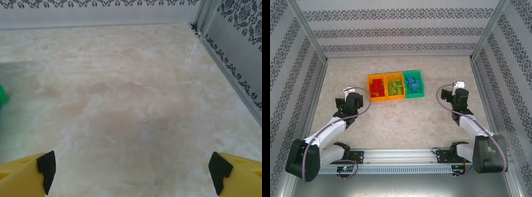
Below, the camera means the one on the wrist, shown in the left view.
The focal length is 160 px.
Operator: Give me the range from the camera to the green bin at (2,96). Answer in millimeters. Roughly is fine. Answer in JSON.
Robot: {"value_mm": 248}
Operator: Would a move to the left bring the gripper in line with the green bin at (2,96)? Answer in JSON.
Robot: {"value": true}
